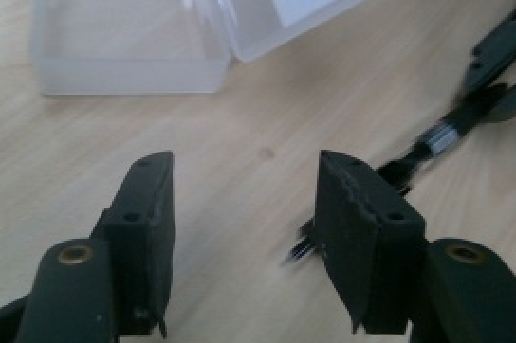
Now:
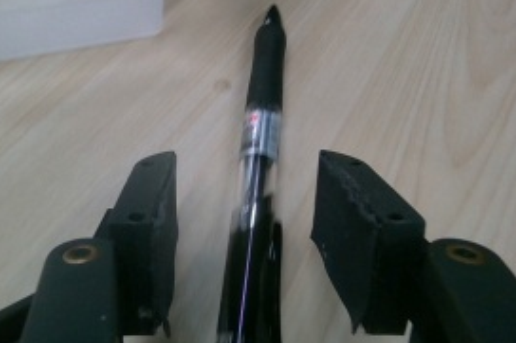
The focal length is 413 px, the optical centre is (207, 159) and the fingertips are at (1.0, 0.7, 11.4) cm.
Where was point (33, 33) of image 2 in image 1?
[105, 77]
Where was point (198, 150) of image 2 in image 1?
[237, 212]
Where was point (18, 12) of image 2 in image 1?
[97, 59]
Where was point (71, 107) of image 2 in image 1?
[128, 151]
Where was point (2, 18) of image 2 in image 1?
[78, 61]
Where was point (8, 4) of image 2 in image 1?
[82, 40]
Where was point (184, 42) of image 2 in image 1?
[237, 104]
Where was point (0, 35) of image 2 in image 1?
[74, 74]
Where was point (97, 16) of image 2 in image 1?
[165, 72]
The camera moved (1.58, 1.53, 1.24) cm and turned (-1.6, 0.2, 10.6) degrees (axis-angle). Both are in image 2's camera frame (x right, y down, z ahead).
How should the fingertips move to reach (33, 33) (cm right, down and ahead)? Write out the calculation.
In image 1: (105, 77)
Lens distortion: small
With the camera's turn undone = (105, 77) rotated by (1.6, -0.2, -10.6) degrees = (88, 85)
Parallax in x = 88 − 33 = 55 px
Pixels from centre = 88 − 207 = -119 px
Depth = (focal length × move right − pixels from centre × move ahead) ÷ parallax = (413 × 1.58 − (-119) × 1.24) ÷ 55 = (652.54 − (-147.56)) ÷ 55 = 800.1 ÷ 55 = 14.5 cm
Right of the camera = (x − centre x) × depth ÷ focal length = (33 − 207) × 14.5 ÷ 413 = -6.1 cm
Down from the camera = (y − centre y) × depth ÷ focal length = (33 − 159) × 14.5 ÷ 413 = -4.4 cm
Offset = (right, down, depth) − fingertips = (-6.1, -4.4, 14.5) − (1.0, 0.7, 11.4) = (-7.1, -5.1, 3.1) cm
Between the fingers? no
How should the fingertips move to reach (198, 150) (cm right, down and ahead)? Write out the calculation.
In image 1: (237, 212)
Lens distortion: small
With the camera's turn undone = (237, 212) rotated by (1.6, -0.2, -10.6) degrees = (244, 194)
Parallax in x = 244 − 198 = 46 px
Pixels from centre = 244 − 207 = 37 px
Depth = (focal length × move right − pixels from centre × move ahead) ÷ parallax = (413 × 1.58 − 37 × 1.24) ÷ 46 = (652.54 − 45.88) ÷ 46 = 606.66 ÷ 46 = 13.2 cm
Right of the camera = (x − centre x) × depth ÷ focal length = (198 − 207) × 13.2 ÷ 413 = -0.3 cm
Down from the camera = (y − centre y) × depth ÷ focal length = (150 − 159) × 13.2 ÷ 413 = -0.3 cm
Offset = (right, down, depth) − fingertips = (-0.3, -0.3, 13.2) − (1.0, 0.7, 11.4) = (-1.3, -1.0, 1.8) cm
Between the fingers? no
